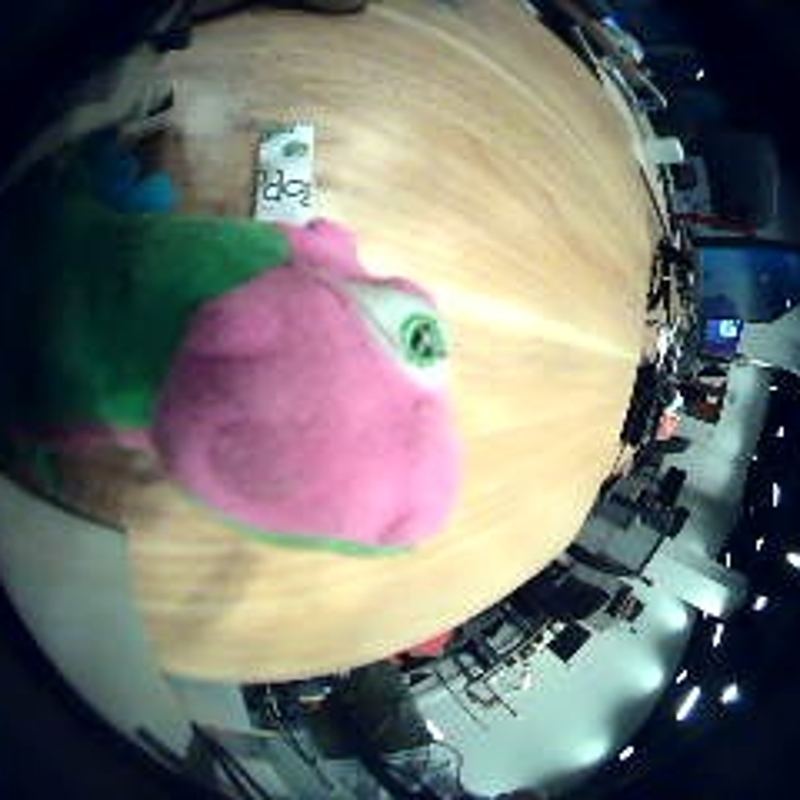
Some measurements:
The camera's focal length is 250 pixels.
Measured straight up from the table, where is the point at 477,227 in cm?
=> 0.0 cm
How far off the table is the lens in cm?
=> 8.3 cm
